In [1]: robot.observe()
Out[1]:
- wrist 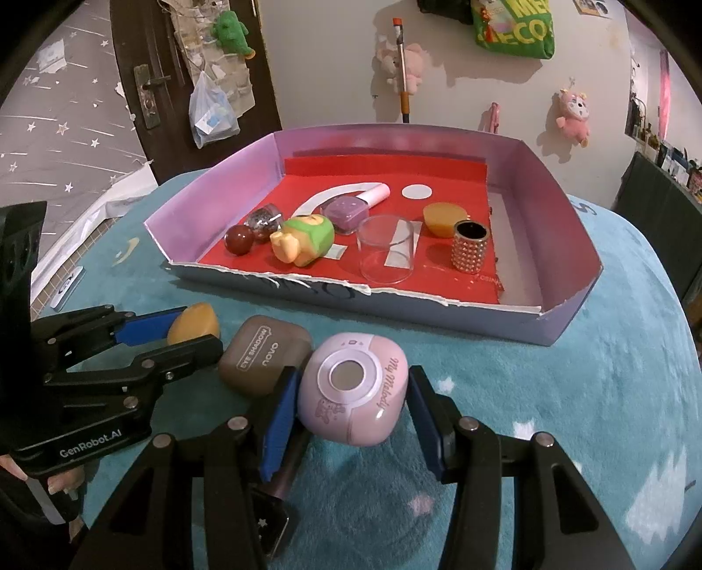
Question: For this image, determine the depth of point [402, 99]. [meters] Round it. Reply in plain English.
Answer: Somewhere near 0.82 meters.

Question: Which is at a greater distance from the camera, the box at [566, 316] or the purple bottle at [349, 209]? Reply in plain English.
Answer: My answer is the purple bottle.

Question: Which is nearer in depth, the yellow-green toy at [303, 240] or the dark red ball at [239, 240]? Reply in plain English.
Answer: the yellow-green toy

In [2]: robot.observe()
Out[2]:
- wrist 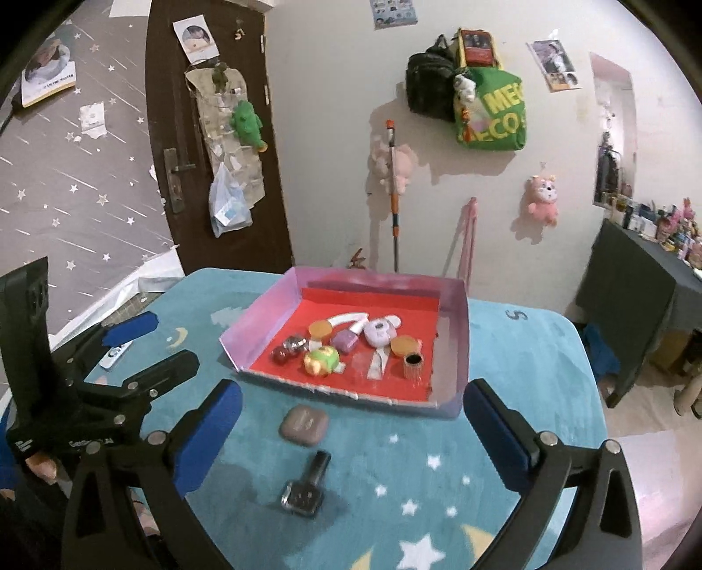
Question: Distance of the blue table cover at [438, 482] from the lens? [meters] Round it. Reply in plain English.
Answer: It's 0.22 meters away.

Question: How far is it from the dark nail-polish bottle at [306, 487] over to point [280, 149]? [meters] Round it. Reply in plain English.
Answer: Somewhere around 1.57 meters.

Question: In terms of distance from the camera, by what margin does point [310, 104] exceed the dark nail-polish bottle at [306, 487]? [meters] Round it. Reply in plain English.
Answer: Estimated 0.90 meters.

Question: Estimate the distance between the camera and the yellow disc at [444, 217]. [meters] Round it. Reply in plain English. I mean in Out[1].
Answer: Somewhere near 0.20 meters.

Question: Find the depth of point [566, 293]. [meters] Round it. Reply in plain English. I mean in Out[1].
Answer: Point [566, 293] sits about 0.12 meters away.

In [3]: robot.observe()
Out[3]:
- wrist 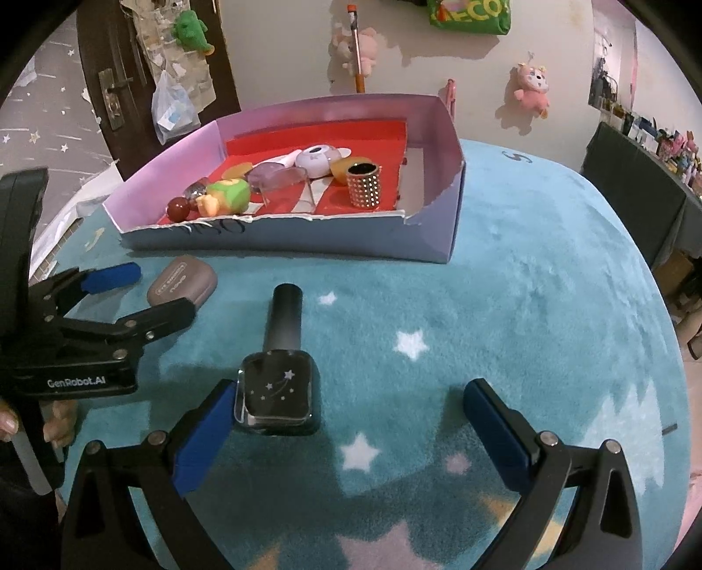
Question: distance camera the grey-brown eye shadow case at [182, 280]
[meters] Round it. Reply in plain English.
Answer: 0.15 meters, roughly.

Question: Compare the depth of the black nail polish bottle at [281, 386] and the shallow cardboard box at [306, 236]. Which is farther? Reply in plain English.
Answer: The shallow cardboard box sits farther back.

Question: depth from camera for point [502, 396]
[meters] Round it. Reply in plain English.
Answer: Maybe 0.11 meters.

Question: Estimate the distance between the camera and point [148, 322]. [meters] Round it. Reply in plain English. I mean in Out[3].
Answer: Point [148, 322] sits about 0.11 meters away.

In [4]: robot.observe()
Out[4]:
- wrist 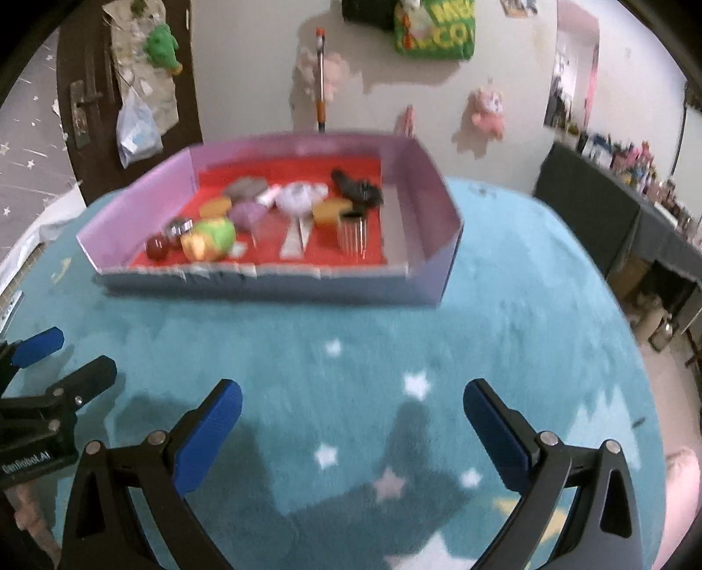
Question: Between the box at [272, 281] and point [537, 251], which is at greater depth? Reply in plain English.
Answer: Point [537, 251], I'd say.

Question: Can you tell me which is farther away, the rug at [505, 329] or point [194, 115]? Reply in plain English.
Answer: It would be point [194, 115].

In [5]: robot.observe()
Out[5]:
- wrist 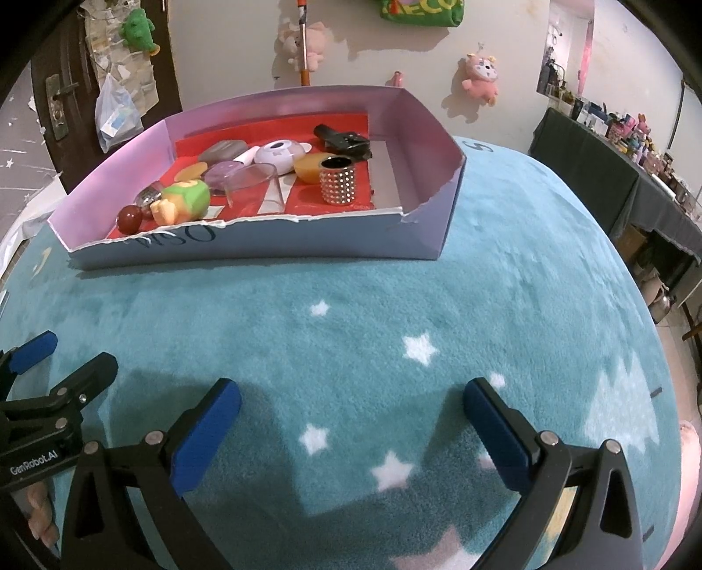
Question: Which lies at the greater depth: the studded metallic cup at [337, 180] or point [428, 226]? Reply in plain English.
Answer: The studded metallic cup at [337, 180], I'd say.

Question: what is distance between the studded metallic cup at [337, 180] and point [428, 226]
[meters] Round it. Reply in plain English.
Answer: About 0.07 meters, straight-line.

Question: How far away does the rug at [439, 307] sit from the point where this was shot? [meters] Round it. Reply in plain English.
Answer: 0.14 meters from the camera.

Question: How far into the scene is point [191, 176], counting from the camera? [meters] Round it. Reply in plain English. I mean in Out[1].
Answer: Its depth is about 0.47 meters.

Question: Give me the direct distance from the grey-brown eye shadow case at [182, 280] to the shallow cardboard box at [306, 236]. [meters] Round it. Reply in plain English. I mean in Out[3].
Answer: Estimated: 0.09 meters.

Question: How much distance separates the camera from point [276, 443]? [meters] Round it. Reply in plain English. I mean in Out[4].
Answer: Its depth is about 0.12 meters.

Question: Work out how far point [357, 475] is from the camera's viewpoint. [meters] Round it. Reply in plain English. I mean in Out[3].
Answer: About 0.09 meters.

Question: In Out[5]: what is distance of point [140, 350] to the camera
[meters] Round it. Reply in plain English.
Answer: Estimated at 0.12 meters.

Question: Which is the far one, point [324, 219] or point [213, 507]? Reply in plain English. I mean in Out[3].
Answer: Point [324, 219] lies farther out.

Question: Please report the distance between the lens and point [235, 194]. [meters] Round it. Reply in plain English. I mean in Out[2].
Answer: Point [235, 194] sits about 0.98 meters away.

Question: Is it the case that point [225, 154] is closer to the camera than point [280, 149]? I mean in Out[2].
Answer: yes

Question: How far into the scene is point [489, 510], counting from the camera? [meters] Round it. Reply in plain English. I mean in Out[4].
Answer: It's 0.09 meters away.

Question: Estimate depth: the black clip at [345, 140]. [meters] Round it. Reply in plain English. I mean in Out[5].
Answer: Approximately 0.21 meters.

